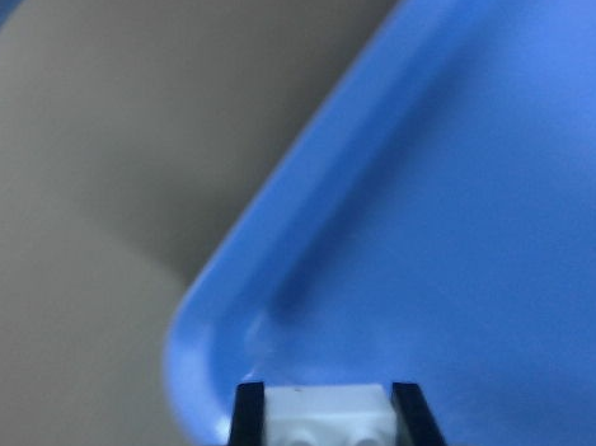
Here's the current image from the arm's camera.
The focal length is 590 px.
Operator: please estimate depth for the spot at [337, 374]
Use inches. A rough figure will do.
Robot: Seen from the camera, the spot at [337, 374] lies at a depth of 9 inches.
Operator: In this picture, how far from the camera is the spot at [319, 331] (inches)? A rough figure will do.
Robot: The spot at [319, 331] sits 9 inches from the camera.
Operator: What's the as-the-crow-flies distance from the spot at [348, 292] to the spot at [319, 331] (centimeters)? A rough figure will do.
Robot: Taking depth into account, the spot at [348, 292] and the spot at [319, 331] are 2 centimeters apart.
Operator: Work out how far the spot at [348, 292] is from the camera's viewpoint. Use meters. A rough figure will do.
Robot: The spot at [348, 292] lies at roughly 0.22 meters from the camera.
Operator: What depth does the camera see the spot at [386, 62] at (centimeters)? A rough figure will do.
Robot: Relative to the camera, the spot at [386, 62] sits at a depth of 22 centimeters.
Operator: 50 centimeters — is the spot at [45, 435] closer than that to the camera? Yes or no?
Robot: yes
